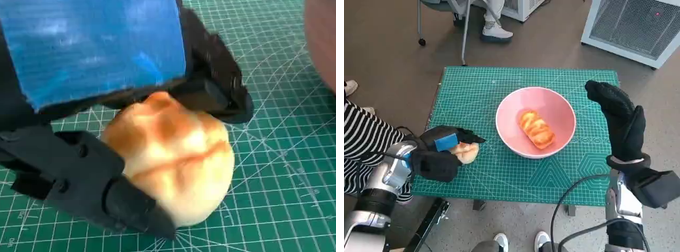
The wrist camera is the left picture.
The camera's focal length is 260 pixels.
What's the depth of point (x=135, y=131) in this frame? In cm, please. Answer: 10 centimeters
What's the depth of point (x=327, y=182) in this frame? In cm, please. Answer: 17 centimeters
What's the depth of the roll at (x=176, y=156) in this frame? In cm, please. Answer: 10 centimeters
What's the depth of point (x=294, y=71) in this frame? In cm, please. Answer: 24 centimeters
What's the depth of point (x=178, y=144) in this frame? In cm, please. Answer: 10 centimeters
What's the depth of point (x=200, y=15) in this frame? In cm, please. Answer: 31 centimeters
